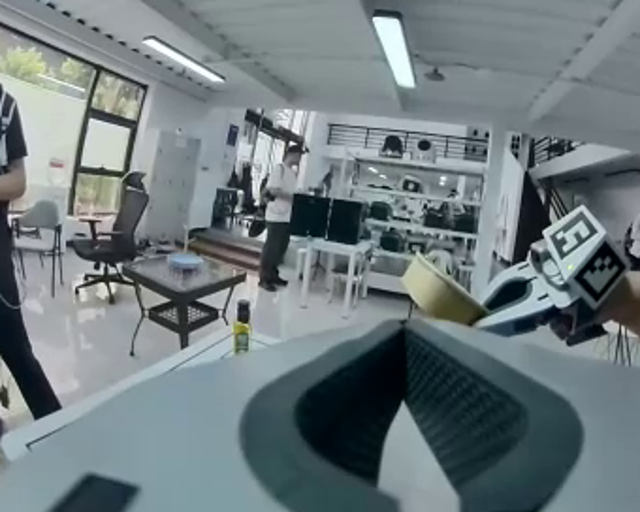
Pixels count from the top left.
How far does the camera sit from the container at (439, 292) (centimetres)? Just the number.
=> 31.7
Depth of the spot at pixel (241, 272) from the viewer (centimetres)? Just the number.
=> 213.1
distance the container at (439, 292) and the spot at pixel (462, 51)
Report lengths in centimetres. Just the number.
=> 284.4
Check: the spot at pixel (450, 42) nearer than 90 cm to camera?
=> Nope
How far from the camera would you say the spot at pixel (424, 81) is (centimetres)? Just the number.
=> 287.2
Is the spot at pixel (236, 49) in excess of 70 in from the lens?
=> Yep
